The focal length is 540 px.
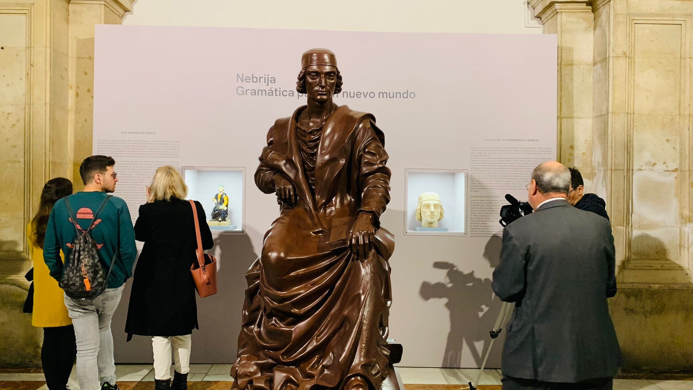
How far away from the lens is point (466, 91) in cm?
523

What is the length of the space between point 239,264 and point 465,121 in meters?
2.61

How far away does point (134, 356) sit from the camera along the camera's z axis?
5.21 meters

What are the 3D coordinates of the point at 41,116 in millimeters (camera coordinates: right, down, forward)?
(-2980, -768, 5230)

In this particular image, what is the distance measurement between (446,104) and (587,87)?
161 centimetres

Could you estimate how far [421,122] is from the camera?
5223mm

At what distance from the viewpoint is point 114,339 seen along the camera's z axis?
5211 millimetres

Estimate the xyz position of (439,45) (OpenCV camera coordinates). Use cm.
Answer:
(90, -145, 519)

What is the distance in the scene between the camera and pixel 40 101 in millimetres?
5238

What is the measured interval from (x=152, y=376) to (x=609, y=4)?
5614 mm

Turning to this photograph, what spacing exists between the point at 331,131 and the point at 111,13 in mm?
3799

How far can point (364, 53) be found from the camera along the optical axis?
520cm

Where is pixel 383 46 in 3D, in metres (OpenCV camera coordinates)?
(0.36, -1.44, 5.19)

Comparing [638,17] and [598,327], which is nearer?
[598,327]

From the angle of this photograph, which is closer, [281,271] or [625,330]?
[281,271]

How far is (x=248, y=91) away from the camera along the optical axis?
204 inches

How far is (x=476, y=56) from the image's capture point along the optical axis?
5.21m

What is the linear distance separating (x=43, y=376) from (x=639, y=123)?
6097mm

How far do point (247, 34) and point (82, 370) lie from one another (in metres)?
3.24

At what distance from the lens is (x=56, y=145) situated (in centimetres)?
537

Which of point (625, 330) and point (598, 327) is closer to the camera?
point (598, 327)
